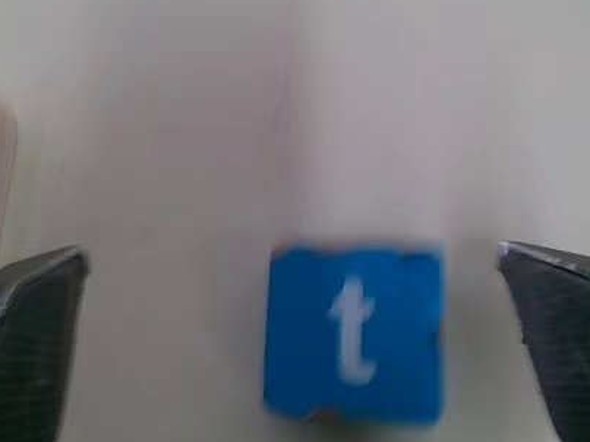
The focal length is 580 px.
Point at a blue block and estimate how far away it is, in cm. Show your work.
Pixel: (352, 332)
Edges: (266, 329), (438, 338)
Span in pixels = sqrt((438 - 266)^2 + (338 - 329)^2) = 172 px
Real span ≈ 2.9 cm
Distance = focal length * real span / span in pixels = 580 * 2.9 / 172 = 9.8 cm
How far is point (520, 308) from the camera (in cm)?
9.0
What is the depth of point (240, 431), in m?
0.104
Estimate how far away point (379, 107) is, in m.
0.118
